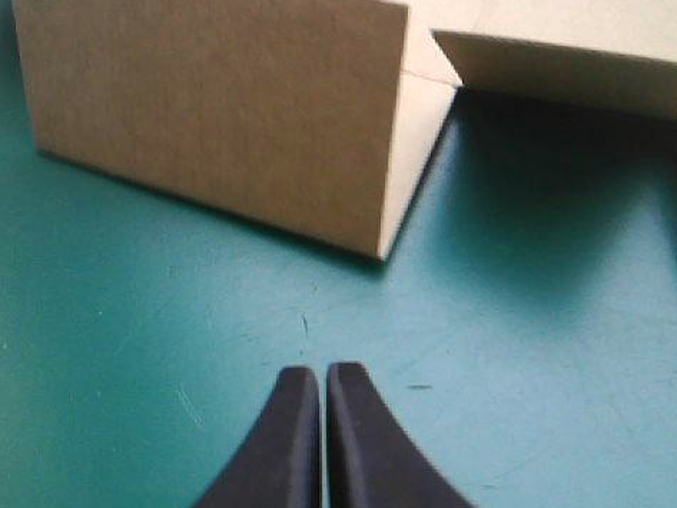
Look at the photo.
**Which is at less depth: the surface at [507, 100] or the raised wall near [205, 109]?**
The raised wall near [205, 109].

